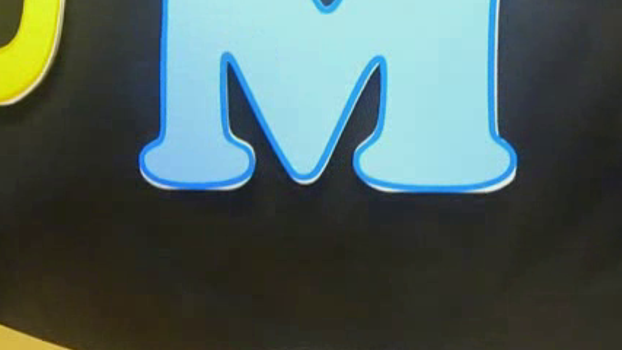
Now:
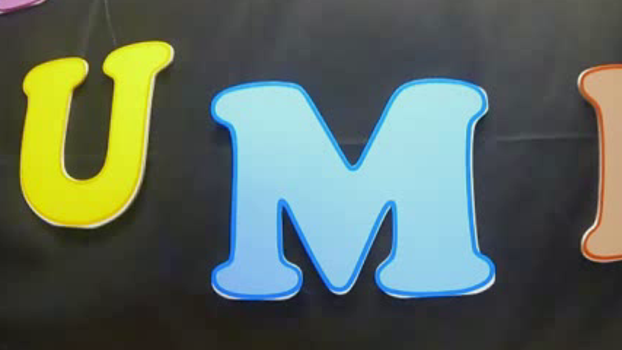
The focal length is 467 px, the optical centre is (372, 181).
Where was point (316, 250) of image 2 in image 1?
[273, 122]
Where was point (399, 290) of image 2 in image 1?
[386, 182]
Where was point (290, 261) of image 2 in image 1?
[239, 138]
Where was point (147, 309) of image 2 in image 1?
[77, 203]
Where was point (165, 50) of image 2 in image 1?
out of view
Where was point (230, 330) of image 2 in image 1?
[166, 231]
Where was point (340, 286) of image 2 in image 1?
[305, 173]
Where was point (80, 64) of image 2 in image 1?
out of view
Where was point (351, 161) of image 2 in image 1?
[325, 0]
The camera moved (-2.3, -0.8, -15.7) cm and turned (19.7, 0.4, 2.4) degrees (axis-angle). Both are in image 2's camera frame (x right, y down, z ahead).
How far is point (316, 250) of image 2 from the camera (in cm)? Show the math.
In image 1: (273, 122)
Lens distortion: too large to triangulate
Depth: about 54.8 cm
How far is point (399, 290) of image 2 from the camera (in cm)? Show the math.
In image 1: (386, 182)
Lens distortion: too large to triangulate
Depth: about 54.5 cm
